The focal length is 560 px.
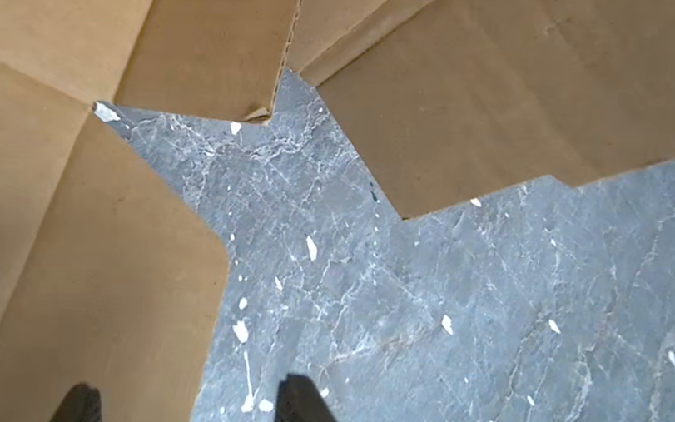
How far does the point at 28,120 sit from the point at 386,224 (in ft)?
0.433

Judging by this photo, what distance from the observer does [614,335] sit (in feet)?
0.957

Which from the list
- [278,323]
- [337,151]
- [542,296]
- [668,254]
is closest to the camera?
[278,323]

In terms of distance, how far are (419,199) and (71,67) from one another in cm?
10.5

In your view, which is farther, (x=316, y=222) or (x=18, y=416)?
(x=316, y=222)

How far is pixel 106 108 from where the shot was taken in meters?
0.151

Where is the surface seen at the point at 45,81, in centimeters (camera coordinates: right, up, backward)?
(-7.7, 3.1, -13.3)

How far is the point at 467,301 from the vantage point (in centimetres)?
23.8

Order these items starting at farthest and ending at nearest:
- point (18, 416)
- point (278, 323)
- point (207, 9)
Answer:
point (278, 323)
point (207, 9)
point (18, 416)

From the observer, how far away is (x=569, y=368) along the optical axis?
0.268 meters

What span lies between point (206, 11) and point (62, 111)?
47 millimetres

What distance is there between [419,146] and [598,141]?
0.042 meters

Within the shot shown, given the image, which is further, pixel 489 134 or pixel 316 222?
pixel 316 222

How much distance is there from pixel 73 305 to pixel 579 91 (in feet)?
0.403

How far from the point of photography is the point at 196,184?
17.0 cm

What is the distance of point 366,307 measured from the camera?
206mm

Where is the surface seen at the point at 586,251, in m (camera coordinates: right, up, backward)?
(0.104, -0.013, -0.292)

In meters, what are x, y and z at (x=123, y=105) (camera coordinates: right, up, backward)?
(-0.058, 0.027, -0.144)

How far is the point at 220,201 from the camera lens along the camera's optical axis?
0.573ft

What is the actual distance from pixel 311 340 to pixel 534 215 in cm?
13.0

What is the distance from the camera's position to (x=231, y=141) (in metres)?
0.181

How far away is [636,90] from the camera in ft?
0.429

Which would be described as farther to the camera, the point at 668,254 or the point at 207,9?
the point at 668,254
